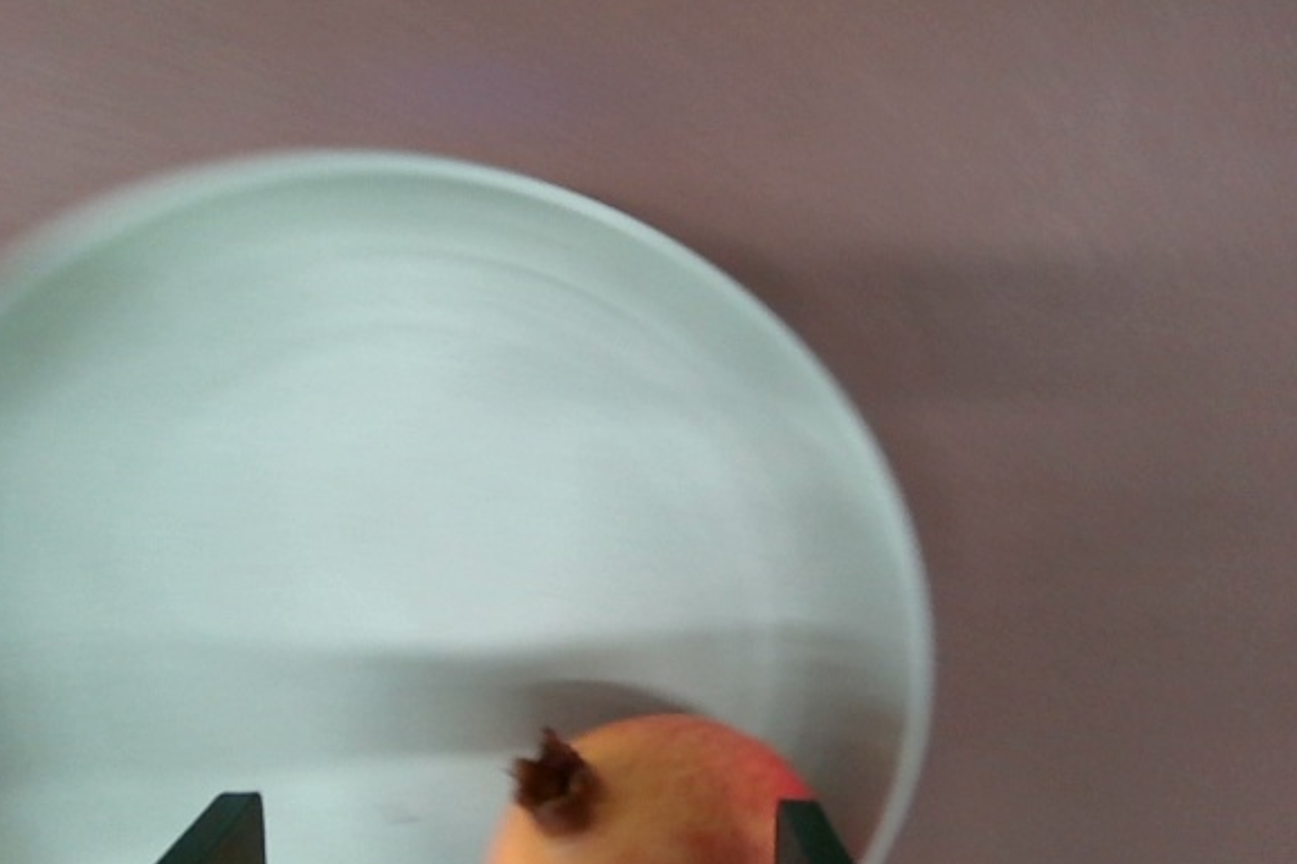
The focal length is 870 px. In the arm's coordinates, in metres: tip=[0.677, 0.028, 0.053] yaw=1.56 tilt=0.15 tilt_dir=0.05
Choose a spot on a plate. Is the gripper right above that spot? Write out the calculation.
Plate: pixel (317, 474)
Where the gripper would land: (531, 762)
Offset right in the picture ≈ -0.048 m
Offset up in the picture ≈ 0.056 m
Picture right, in the arm's axes = (cos(yaw), sin(yaw)) = (cos(1.56), sin(1.56)) = (0.011, 1.000)
Picture up, in the arm's axes = (-sin(yaw), cos(yaw)) = (-1.000, 0.011)
Move = offset right * picture right + offset up * picture up = -0.048 * (0.011, 1.000) + 0.056 * (-1.000, 0.011) = (-0.057, -0.047) m
Goal = tip + move = (0.677, 0.028) + (-0.057, -0.047) = (0.620, -0.019) m
Distance to move = sqrt((-0.057)^2 + (-0.047)^2) = 0.074 m
Lined up (within 0.02 m)? 0.074 >= 0.02, so no
